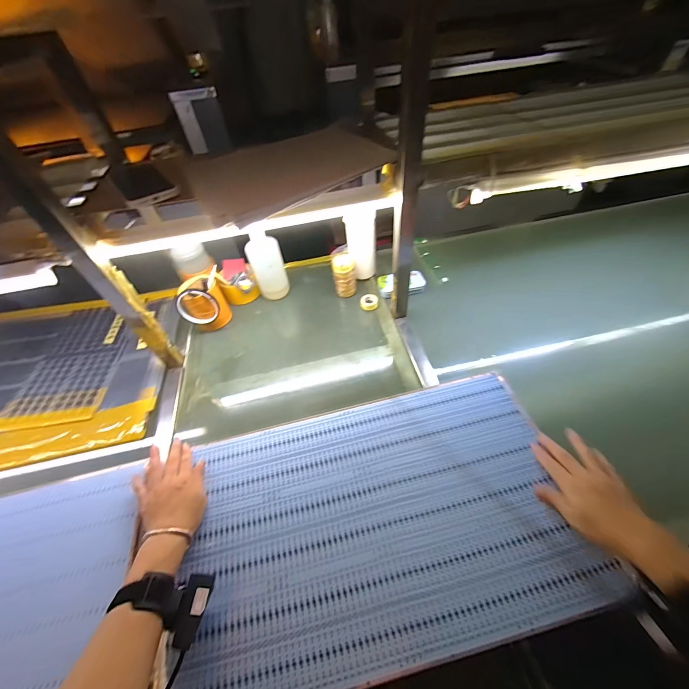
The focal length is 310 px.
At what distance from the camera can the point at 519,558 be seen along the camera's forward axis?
0.41m

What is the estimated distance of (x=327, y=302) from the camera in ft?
2.60

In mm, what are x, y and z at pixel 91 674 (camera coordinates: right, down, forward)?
(-230, 300, 281)

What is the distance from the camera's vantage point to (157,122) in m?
1.26

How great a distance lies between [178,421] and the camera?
22.79 inches

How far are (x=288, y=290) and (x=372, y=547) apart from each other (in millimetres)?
563

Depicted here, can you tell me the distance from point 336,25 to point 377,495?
5.621 ft

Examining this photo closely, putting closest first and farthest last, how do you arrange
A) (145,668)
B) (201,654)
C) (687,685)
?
1. (145,668)
2. (201,654)
3. (687,685)

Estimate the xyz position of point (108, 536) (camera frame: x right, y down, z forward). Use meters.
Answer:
(-0.387, 0.315, 0.506)

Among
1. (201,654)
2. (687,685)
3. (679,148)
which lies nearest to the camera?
(201,654)

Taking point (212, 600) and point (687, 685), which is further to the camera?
point (687, 685)

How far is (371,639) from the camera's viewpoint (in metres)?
0.37

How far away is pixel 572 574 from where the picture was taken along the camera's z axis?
394mm

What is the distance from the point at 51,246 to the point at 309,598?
0.59 m

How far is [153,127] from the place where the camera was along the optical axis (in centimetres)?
121.4

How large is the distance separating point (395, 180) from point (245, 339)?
18.20 inches

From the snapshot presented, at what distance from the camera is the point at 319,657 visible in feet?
1.20

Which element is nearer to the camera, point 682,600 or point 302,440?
point 682,600

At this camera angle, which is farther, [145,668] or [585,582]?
[585,582]

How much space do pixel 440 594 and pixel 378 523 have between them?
0.11m

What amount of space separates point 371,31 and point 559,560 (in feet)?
5.63

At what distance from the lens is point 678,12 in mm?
1193

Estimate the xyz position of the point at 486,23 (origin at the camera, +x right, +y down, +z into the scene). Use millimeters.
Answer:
(570, -1286, 1238)
